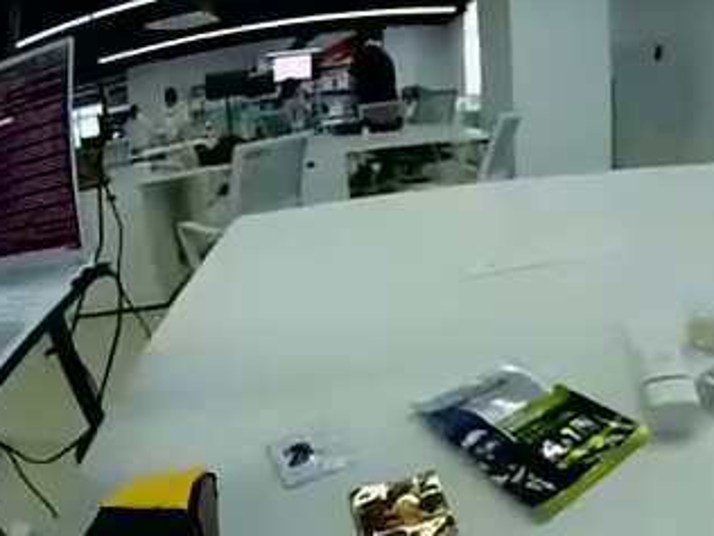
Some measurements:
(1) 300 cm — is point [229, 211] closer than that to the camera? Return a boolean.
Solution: True
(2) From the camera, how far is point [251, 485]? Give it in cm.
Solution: I'd estimate 34.2 cm.
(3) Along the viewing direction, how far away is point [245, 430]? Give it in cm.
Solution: Roughly 40.8 cm from the viewpoint.
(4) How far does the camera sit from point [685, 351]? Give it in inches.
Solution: Roughly 14.8 in from the viewpoint.
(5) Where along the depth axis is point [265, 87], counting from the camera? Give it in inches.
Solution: It's 201.3 in away.
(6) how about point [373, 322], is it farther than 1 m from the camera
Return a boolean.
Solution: False
